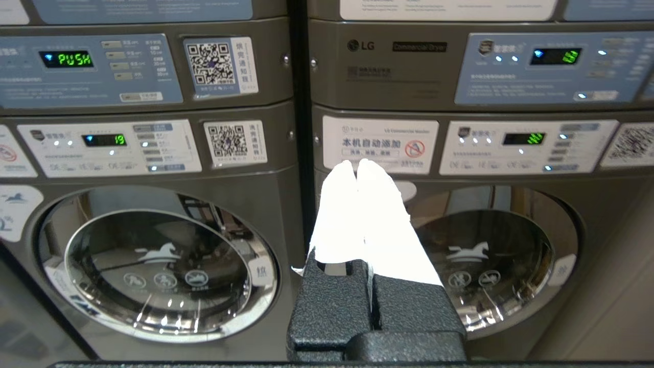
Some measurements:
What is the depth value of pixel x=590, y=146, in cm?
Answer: 57.5 centimeters
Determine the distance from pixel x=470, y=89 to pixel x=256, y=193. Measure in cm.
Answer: 42.7 centimeters
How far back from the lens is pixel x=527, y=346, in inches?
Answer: 39.3 inches
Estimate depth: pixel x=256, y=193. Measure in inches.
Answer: 26.3 inches
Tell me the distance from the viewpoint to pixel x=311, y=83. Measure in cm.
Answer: 54.1 centimeters
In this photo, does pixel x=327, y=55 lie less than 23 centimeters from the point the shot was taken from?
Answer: no
